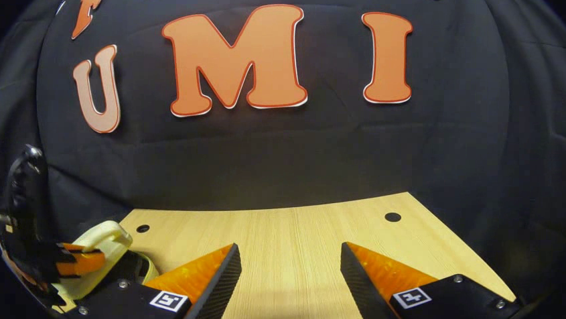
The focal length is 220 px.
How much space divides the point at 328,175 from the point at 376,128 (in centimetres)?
21.3

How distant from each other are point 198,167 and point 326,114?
0.399 metres

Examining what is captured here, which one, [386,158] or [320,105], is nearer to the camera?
[320,105]

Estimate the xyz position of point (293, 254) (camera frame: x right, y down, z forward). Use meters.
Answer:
(0.027, 0.273, 0.498)

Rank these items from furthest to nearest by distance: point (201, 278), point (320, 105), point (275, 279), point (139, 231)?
point (139, 231) > point (320, 105) > point (275, 279) > point (201, 278)

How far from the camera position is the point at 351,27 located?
16.68 inches

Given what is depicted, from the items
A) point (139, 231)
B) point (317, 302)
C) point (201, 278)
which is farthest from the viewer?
point (139, 231)

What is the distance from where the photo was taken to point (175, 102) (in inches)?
19.46

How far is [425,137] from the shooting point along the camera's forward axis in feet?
1.901

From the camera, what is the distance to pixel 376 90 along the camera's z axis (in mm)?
506

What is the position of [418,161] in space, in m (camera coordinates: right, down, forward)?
(0.459, 0.008, 0.622)

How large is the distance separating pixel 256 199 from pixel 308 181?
6.94 inches

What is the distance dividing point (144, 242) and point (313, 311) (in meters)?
0.543

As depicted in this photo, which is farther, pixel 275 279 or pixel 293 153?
pixel 293 153

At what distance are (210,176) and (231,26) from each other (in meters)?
0.478

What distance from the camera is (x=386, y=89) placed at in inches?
19.90

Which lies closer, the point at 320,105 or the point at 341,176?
the point at 320,105

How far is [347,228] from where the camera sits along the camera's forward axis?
57.1 centimetres

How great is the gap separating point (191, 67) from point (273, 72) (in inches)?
8.10

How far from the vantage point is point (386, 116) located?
21.45 inches

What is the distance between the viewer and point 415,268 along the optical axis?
0.370 meters

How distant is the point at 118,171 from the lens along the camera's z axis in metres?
0.589

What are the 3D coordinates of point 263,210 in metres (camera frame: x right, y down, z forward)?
(-0.065, 0.195, 0.699)
